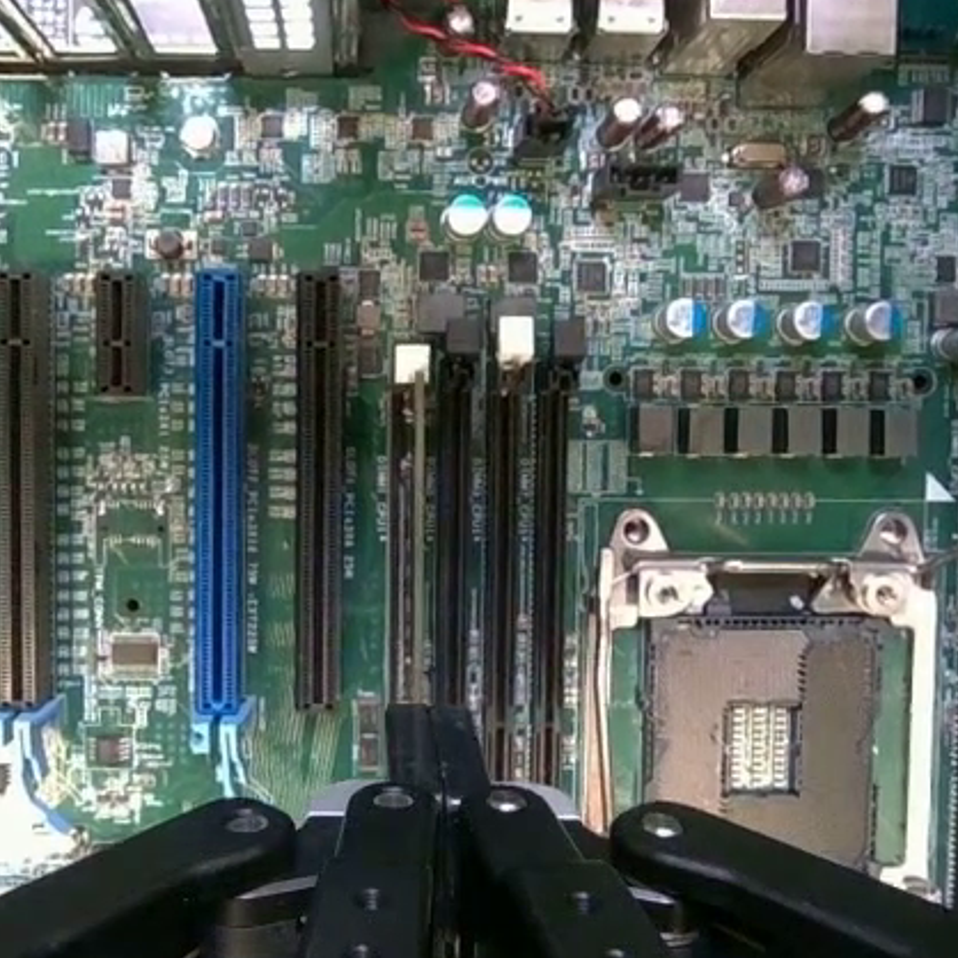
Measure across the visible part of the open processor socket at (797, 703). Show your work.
Physical size: about 7.2 cm
Edge pixels: (606, 703), (933, 703)
Size in the image = 933 - 606 = 327 px
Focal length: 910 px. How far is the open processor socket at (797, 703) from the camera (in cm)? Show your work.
Depth = focal length * physical size / size in the image = 910 * 7.2 / 327 = 20.0 cm
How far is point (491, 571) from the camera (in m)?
0.190
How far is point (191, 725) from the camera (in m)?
0.180
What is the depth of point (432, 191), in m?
0.190
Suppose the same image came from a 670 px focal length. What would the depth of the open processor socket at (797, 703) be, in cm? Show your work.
Depth = focal length * physical size / size in the image = 670 * 7.2 / 327 = 14.8 cm
